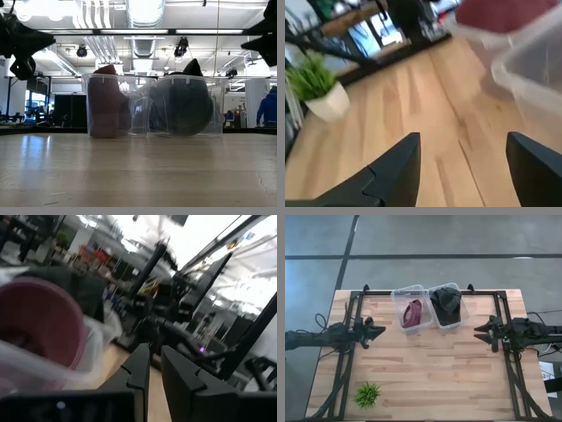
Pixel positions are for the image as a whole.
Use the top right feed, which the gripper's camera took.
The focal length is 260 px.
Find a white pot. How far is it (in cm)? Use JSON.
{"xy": [326, 102], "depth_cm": 59.2}
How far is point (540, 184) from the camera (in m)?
0.077
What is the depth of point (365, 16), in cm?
180.8
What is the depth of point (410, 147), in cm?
9.0
